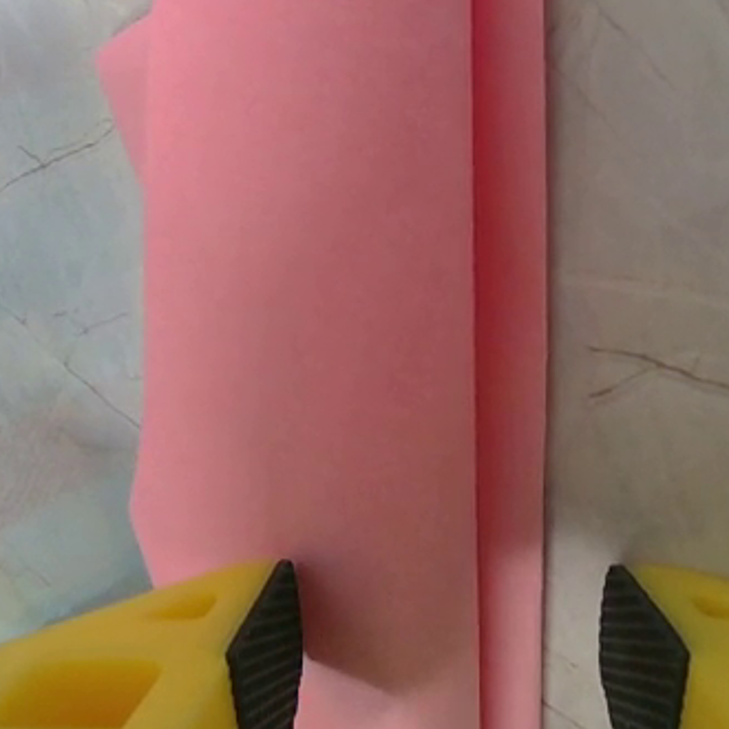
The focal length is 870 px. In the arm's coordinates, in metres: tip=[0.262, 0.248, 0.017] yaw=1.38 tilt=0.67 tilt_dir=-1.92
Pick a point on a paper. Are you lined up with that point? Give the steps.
Paper: pixel (321, 184)
Going straight down, the gripper lands at: (464, 594)
Offset right in the picture ~ -0.017 m
Offset up in the picture ~ 0.044 m
Picture right, in the arm's axes = (cos(yaw), sin(yaw)) = (cos(1.38), sin(1.38)) = (0.190, 0.982)
Picture up, in the arm's axes = (-sin(yaw), cos(yaw)) = (-0.982, 0.190)
Move = offset right * picture right + offset up * picture up = -0.017 * (0.190, 0.982) + 0.044 * (-0.982, 0.190) = (-0.046, -0.008) m
Goal = tip + move = (0.262, 0.248) + (-0.046, -0.008) = (0.216, 0.240) m
Length of the move = sqrt((-0.046)**2 + (-0.008)**2) = 0.047 m
Lined up (within 0.02 m)? 0.047 >= 0.02, so no
